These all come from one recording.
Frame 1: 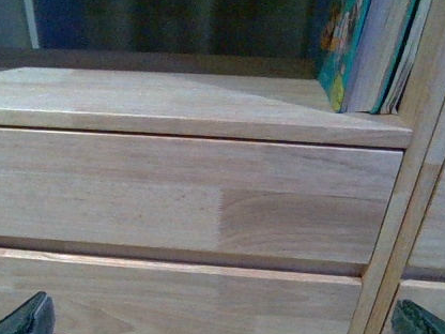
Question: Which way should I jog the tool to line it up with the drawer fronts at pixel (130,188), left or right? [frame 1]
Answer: left

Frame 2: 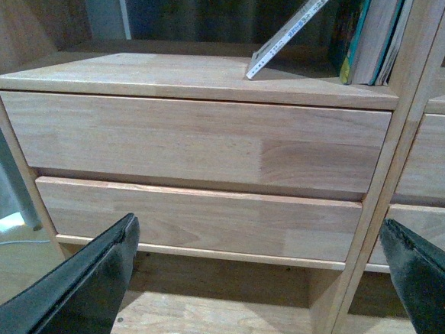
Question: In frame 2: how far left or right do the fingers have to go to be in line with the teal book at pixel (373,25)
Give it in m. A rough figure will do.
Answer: right by 0.17 m

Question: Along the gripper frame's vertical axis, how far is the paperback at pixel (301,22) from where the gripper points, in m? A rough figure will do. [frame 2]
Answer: up by 0.03 m

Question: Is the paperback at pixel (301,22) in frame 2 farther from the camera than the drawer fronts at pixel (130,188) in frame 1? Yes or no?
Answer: no

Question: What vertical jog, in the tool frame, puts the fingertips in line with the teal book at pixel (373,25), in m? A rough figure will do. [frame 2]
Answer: up by 0.03 m

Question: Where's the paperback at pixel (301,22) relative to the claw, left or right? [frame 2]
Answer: right

